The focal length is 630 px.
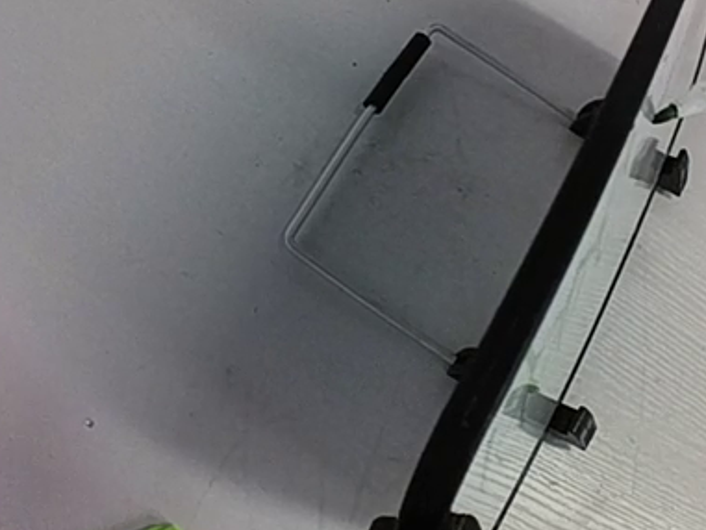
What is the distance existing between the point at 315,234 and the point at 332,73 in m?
0.09

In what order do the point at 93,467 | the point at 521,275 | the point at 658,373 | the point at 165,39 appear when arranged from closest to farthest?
1. the point at 521,275
2. the point at 93,467
3. the point at 658,373
4. the point at 165,39

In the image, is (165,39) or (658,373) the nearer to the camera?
(658,373)

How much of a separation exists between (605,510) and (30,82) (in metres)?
0.38

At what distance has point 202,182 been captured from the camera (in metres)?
0.31

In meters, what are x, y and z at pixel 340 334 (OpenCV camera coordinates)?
(-0.006, 0.032, 0.293)

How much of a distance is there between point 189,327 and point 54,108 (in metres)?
0.14

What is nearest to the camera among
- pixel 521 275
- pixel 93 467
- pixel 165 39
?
pixel 521 275

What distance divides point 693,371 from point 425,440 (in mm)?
151

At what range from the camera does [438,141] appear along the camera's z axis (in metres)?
0.33

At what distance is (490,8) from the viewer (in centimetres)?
35.8

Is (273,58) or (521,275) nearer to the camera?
(521,275)

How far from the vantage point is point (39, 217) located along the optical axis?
29.5 centimetres

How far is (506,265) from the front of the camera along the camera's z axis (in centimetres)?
31.0

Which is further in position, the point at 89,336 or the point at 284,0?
the point at 284,0

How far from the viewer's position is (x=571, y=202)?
0.08 meters

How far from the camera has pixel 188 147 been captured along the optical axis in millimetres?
314

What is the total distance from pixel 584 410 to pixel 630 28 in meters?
0.26

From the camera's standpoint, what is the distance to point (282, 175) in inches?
12.33

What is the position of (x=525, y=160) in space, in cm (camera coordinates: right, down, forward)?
(9.3, -5.6, 32.8)

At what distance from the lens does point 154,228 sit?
0.983 feet

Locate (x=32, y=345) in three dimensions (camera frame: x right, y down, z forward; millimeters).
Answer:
(-155, 40, 277)

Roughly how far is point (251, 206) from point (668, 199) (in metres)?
0.23
